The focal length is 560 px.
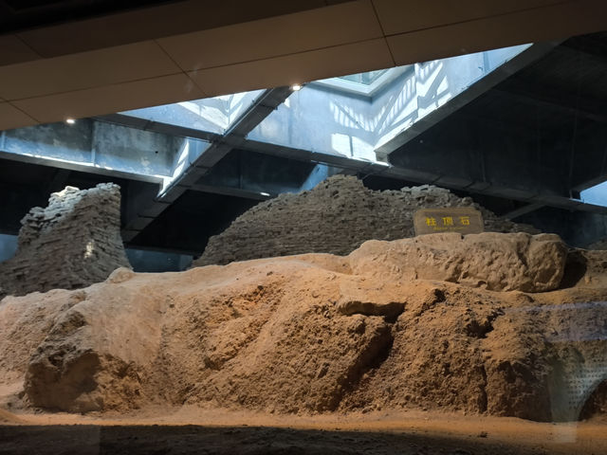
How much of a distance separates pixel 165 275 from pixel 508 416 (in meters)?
3.29

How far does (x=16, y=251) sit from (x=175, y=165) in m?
2.57

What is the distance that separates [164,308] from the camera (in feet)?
14.5

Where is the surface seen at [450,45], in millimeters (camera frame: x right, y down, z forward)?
(914, -1139, 3473)

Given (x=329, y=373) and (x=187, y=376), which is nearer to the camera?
(x=329, y=373)

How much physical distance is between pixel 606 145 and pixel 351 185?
5486 mm

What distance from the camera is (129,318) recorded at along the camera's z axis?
4.14 m

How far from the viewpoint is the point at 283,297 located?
12.7 ft

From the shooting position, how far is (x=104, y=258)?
30.1ft

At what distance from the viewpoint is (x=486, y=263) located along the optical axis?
3.82 m

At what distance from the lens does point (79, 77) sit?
3.67 meters

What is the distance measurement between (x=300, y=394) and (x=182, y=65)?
2.18m

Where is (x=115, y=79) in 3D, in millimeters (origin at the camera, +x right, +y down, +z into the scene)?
(-1256, -991, 3715)

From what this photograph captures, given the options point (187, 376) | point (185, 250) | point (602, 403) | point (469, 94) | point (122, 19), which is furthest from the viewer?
point (185, 250)

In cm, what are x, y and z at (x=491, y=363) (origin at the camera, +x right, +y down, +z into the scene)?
(101, 73, 300)

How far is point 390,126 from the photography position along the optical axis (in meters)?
7.56

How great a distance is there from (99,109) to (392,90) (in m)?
3.54

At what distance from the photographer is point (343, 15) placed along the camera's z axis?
10.5 feet

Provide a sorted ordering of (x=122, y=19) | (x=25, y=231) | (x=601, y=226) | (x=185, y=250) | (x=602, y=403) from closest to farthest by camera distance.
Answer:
1. (x=602, y=403)
2. (x=122, y=19)
3. (x=601, y=226)
4. (x=25, y=231)
5. (x=185, y=250)

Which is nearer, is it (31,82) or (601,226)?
(31,82)

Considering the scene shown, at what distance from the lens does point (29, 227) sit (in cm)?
783

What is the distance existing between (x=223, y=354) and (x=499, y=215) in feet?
16.3

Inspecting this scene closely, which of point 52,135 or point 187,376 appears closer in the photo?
point 187,376
